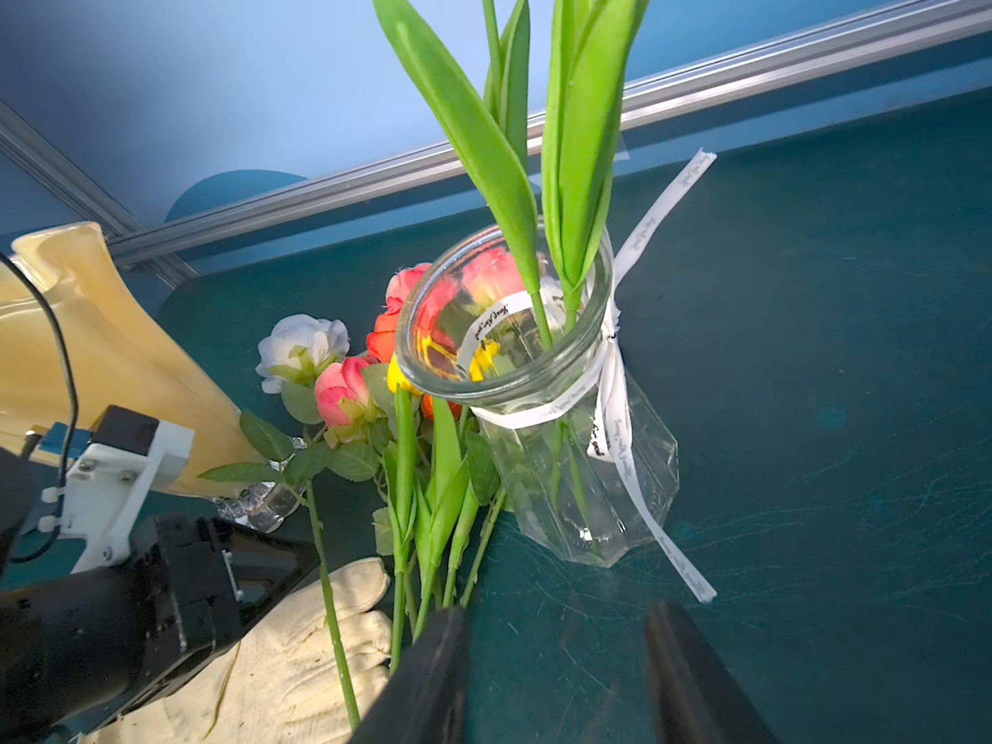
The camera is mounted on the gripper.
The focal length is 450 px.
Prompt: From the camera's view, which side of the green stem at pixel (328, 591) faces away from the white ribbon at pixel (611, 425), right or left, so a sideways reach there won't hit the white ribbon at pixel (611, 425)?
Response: left

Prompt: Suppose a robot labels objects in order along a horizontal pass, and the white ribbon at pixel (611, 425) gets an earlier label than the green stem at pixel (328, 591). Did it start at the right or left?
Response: right

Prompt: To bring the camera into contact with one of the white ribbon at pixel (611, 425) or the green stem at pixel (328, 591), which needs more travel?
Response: the green stem

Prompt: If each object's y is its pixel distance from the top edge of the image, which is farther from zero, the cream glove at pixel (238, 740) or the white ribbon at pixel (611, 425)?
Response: the cream glove

